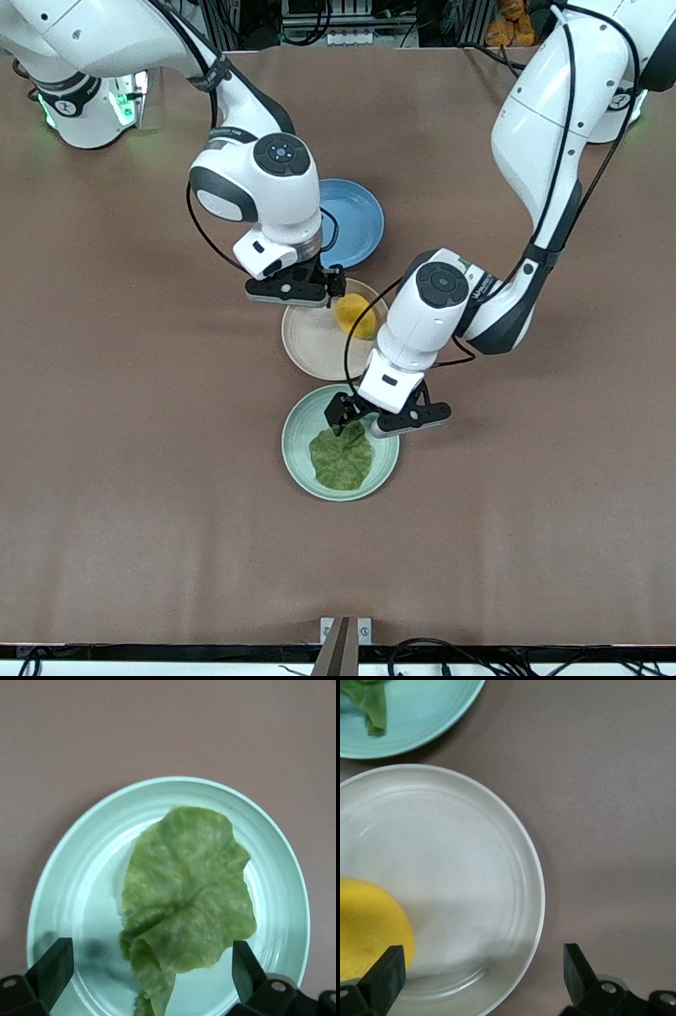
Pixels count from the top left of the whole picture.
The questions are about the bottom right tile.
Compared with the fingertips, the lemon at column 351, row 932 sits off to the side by 0.078 m to the left.
